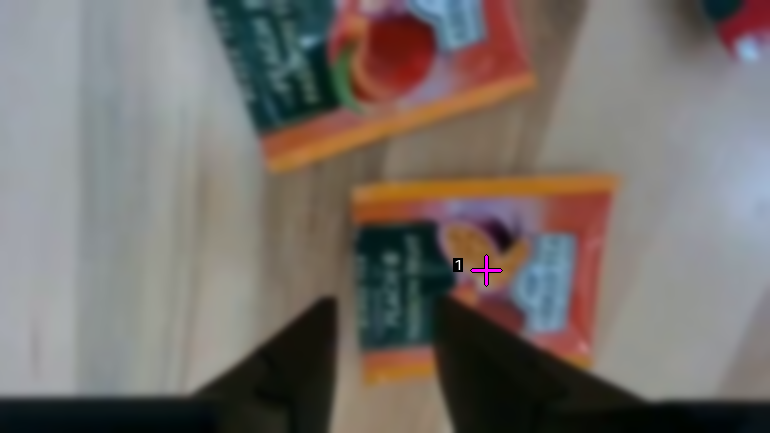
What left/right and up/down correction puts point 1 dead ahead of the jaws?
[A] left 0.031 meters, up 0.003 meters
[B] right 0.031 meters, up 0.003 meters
B
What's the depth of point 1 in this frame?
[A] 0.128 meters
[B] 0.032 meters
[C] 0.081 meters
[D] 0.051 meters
A
